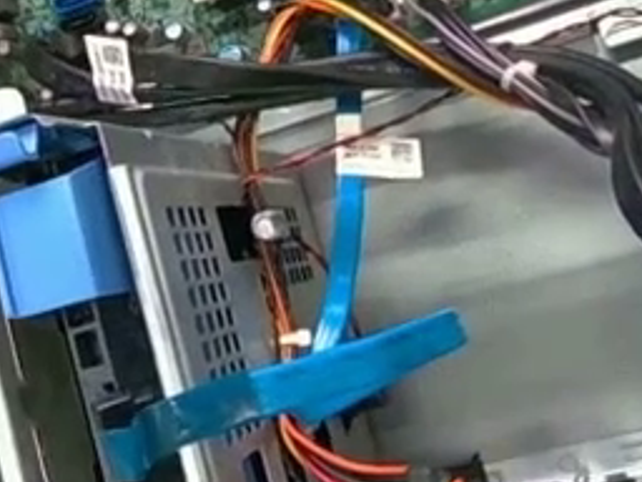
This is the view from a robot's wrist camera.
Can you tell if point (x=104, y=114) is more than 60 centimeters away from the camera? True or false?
false
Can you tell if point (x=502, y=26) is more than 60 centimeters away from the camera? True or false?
false
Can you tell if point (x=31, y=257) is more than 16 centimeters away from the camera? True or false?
true
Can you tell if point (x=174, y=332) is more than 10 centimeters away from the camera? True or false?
true
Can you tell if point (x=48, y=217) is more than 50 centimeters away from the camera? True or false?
false
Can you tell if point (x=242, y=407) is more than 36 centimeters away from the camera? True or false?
false
